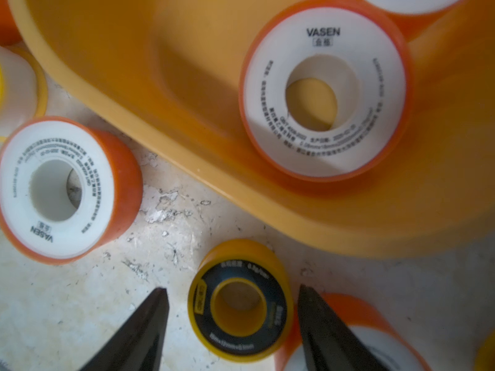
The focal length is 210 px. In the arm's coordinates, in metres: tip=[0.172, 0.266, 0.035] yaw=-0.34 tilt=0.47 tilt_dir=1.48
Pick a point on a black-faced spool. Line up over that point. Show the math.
Black-faced spool: pixel (242, 311)
Going straight down, the gripper lands at: (228, 290)
Error right in the image ≈ 0.005 m
Error up in the image ≈ -0.018 m
Image right, in the arm's axes = (cos(yaw), sin(yaw)) = (cos(-0.34), sin(-0.34)) = (0.943, -0.333)
Image up, in the arm's axes = (-sin(yaw), cos(yaw)) = (0.333, 0.943)
Move = error right * image right + error up * image up = 0.005 * (0.943, -0.333) + (-0.018) * (0.333, 0.943) = (-0.001, -0.019) m
Target = tip + move = (0.172, 0.266) + (-0.001, -0.019) = (0.171, 0.247) m
Distance to move = sqrt((-0.001)^2 + (-0.019)^2) = 0.019 m
Lined up to begin with (within 0.02 m)? 0.019 < 0.02, so yes
